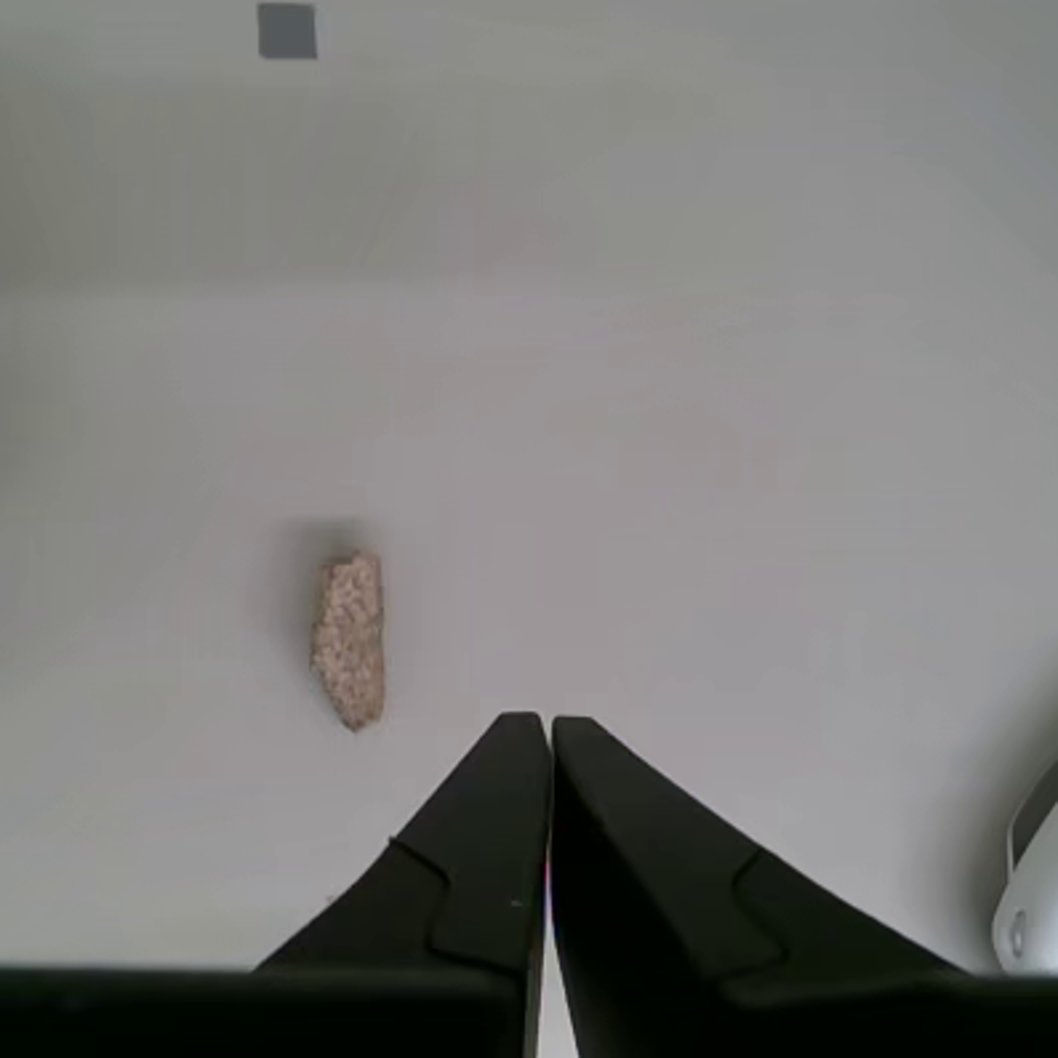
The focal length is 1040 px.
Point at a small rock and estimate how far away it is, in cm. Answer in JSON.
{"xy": [350, 590], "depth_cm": 39.1}
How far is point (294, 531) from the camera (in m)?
0.423
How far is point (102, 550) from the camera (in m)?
0.410
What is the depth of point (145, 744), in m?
0.406
